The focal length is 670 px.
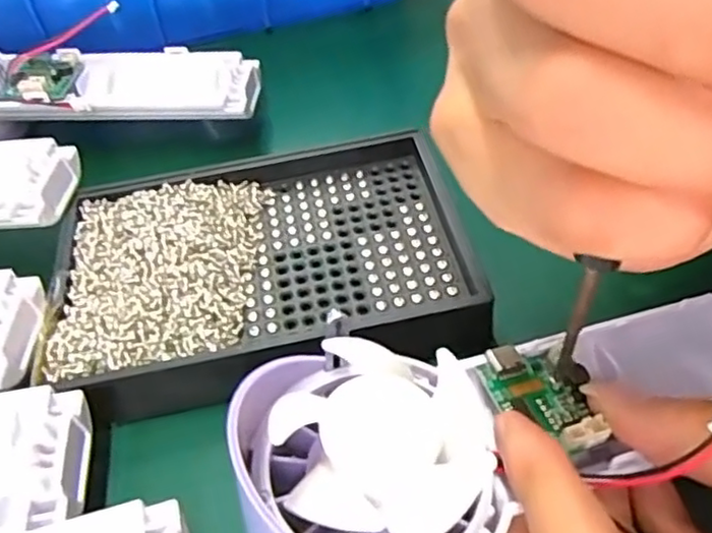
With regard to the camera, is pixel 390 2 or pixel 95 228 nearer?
pixel 95 228

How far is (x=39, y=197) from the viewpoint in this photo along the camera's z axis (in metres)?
0.23

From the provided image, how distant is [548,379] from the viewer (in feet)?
0.58

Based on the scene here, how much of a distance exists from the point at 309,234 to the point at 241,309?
0.04m

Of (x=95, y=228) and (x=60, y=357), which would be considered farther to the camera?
(x=95, y=228)

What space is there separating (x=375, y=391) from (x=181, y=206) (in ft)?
0.40

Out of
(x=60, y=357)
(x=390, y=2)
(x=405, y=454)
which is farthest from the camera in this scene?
(x=390, y=2)

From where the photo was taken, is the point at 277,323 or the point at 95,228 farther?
the point at 95,228

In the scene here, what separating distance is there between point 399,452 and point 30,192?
6.42 inches

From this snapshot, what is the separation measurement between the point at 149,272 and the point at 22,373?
49mm

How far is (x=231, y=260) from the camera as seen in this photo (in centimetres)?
22.8

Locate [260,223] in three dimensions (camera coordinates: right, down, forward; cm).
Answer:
(-3.5, -1.6, 24.3)

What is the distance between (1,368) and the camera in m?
0.19

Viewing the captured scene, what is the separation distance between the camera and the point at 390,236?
0.770 feet

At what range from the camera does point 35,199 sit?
0.23 m

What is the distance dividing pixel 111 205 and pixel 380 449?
0.15 metres

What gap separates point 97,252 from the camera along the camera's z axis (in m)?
0.23

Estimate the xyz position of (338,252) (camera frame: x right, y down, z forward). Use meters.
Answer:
(-0.006, -0.005, 0.232)

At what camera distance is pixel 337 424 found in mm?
148

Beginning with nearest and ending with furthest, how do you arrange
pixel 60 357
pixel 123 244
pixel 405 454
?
pixel 405 454, pixel 60 357, pixel 123 244

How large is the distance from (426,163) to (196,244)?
3.67 inches

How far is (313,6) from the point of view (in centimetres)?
35.9

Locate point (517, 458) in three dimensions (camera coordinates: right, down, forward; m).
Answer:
(0.036, 0.043, 0.148)
